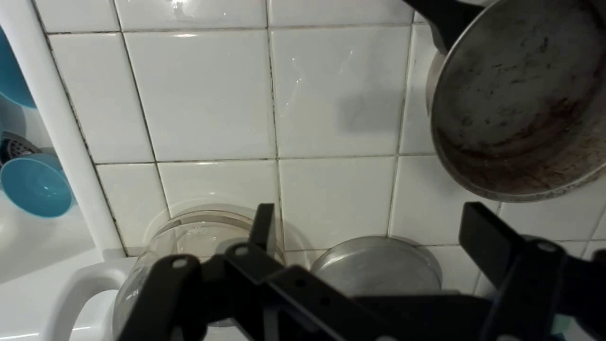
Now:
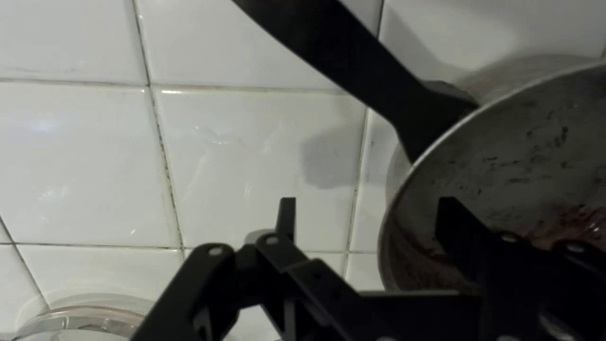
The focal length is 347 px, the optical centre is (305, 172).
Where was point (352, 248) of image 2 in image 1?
[401, 150]
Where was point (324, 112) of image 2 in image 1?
[381, 40]
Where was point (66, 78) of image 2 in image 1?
[214, 26]
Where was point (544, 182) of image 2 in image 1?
[536, 81]
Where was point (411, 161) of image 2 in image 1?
[447, 49]
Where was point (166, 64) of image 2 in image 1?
[280, 12]
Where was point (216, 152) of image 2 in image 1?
[307, 76]
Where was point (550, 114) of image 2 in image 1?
[535, 28]
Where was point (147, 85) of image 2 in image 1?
[265, 28]
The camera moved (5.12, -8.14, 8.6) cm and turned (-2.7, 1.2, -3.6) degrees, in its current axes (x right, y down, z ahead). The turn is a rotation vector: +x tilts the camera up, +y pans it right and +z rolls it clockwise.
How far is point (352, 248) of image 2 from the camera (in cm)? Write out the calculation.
In image 1: (401, 150)
Lens distortion: small
Corrected for the turn = (401, 150) rotated by (2.7, -1.2, 3.6) degrees = (395, 140)
Disparity in y = 140 - 248 = -108 px
Pixels from centre = 140 - 172 = -32 px
Depth = (focal length * move down - pixels from centre * move ahead) / disparity = (347 * (-8.14) - (-32) * 8.6) / (-108) = (-2824.58 - (-275.2)) / (-108) = -2549.38 / (-108) = 23.6 cm
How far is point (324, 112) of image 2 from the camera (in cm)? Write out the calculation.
In image 1: (381, 40)
Lens distortion: small
Corrected for the turn = (381, 40) rotated by (2.7, -1.2, 3.6) degrees = (384, 27)
Disparity in y = 27 - 112 = -85 px
Pixels from centre = 27 - 172 = -145 px
Depth = (focal length * move down - pixels from centre * move ahead) / disparity = (347 * (-8.14) - (-145) * 8.6) / (-85) = (-2824.58 - (-1247)) / (-85) = -1577.58 / (-85) = 18.6 cm
